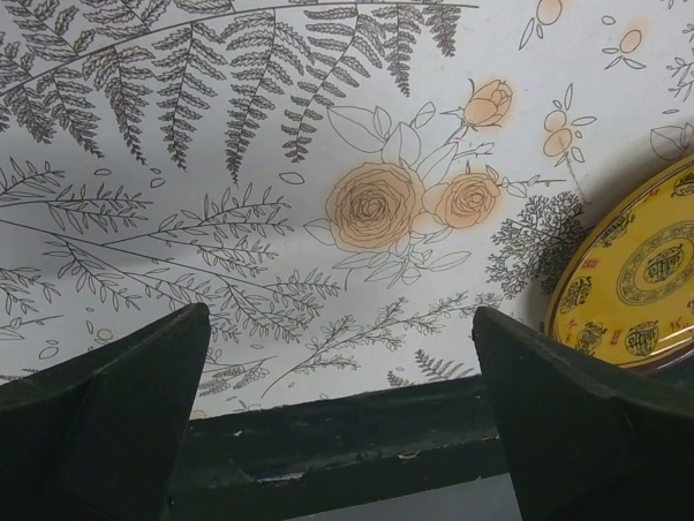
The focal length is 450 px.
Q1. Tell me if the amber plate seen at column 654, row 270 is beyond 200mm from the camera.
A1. Yes.

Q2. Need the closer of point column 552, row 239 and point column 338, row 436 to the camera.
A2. In the comparison between point column 552, row 239 and point column 338, row 436, the closer to the camera is point column 552, row 239.

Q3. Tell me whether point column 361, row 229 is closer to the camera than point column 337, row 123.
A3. No.

